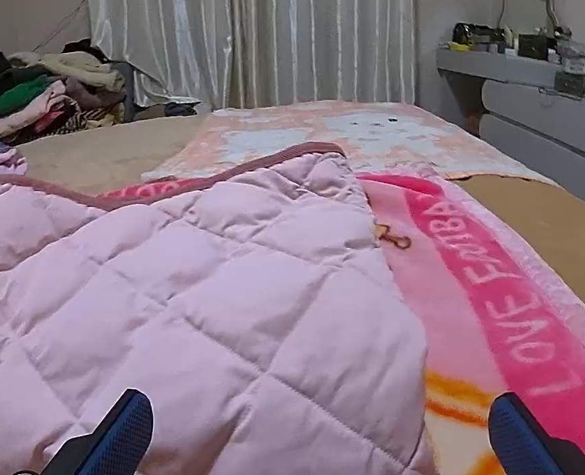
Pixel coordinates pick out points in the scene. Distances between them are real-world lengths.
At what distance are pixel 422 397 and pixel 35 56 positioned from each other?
259.2 centimetres

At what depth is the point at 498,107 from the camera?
184.4 cm

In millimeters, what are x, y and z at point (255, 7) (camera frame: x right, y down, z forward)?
(-246, -1419, 2290)

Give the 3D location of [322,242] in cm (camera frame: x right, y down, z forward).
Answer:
(1.7, 0.3, 23.8)

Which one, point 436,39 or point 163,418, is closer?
point 163,418

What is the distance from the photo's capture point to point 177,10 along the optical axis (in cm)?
231.0

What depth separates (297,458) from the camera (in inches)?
6.04

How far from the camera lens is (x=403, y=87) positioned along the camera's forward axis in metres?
2.56

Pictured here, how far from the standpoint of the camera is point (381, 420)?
0.522 ft

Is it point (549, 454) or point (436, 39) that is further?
point (436, 39)

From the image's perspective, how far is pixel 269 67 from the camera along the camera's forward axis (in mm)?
2490

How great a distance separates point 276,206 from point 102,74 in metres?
2.30

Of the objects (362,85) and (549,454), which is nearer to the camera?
(549,454)

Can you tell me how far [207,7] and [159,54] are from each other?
436 mm

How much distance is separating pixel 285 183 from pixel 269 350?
150 mm

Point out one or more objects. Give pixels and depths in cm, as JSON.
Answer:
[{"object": "grey desk", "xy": [556, 107], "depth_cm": 138.6}, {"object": "blanket", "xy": [515, 324], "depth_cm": 31.4}]

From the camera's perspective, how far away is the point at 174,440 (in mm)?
156

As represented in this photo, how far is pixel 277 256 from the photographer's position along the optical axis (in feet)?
0.76
